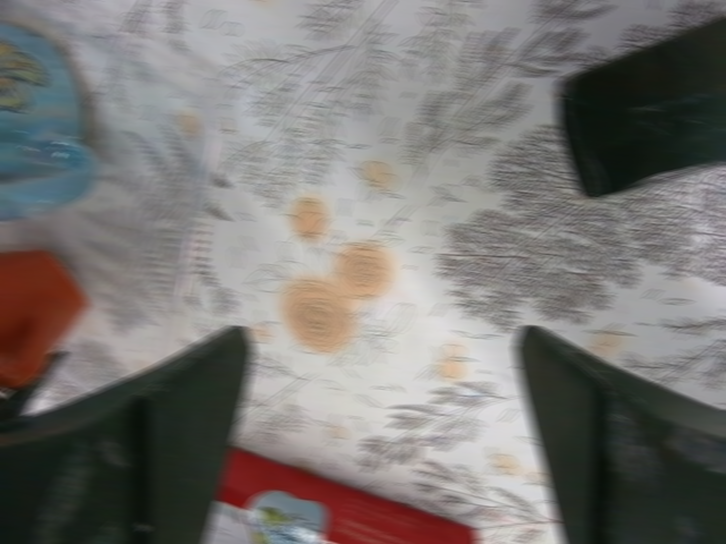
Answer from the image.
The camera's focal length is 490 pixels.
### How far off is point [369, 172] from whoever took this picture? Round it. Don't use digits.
Twenty-three centimetres.

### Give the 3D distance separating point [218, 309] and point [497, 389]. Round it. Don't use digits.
Seventeen centimetres.

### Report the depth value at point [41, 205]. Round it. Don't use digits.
Twenty-three centimetres.

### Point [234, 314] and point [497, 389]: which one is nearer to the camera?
Point [497, 389].

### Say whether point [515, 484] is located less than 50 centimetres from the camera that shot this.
Yes.

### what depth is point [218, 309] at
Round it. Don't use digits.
Thirty centimetres.

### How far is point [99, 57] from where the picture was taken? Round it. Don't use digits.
Twenty-seven centimetres.

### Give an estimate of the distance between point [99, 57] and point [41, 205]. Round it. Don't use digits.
Ten centimetres.

